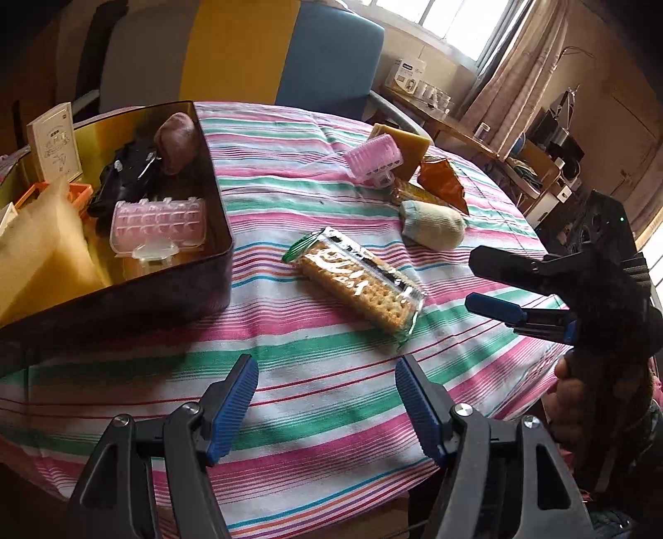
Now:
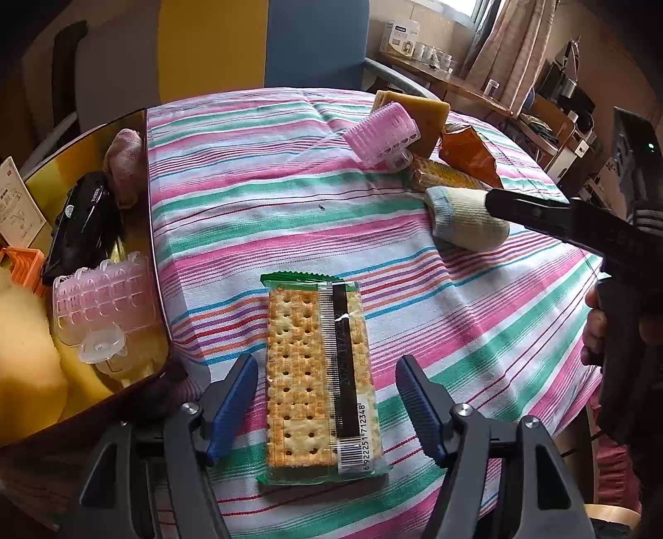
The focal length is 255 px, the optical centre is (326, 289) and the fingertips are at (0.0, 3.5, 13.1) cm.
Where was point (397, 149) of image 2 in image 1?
[383, 170]
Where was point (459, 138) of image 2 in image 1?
[434, 168]
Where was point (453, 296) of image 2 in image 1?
[412, 275]
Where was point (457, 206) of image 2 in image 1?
[423, 213]
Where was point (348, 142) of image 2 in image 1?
[346, 160]
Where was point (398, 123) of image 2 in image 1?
[387, 150]
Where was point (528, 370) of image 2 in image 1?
[477, 340]
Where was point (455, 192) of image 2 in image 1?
[423, 204]
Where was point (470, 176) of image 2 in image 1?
[440, 199]
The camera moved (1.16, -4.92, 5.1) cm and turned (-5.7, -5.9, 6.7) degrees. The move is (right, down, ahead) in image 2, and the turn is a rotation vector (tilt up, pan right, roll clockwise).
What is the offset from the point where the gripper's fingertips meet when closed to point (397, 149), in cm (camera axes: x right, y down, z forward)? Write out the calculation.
In image 1: (383, 170)
Lens distortion: too large to triangulate
Estimated depth ~ 20.6 cm
Right of the camera ~ 6.7 cm
Down from the camera ~ -13.1 cm
Offset = (right, down, depth) - fingertips = (6.7, -13.1, 20.6) - (0.0, 3.5, 13.1) = (6.7, -16.6, 7.5) cm
If I closed now, would that point be between the fingertips? no
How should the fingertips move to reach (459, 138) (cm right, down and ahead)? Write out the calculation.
In image 1: (434, 168)
Lens distortion: too large to triangulate
Estimated depth ~ 20.4 cm
Right of the camera ~ 13.8 cm
Down from the camera ~ -15.7 cm
Offset = (right, down, depth) - fingertips = (13.8, -15.7, 20.4) - (0.0, 3.5, 13.1) = (13.8, -19.2, 7.3) cm
If I closed now, would that point be between the fingertips? no
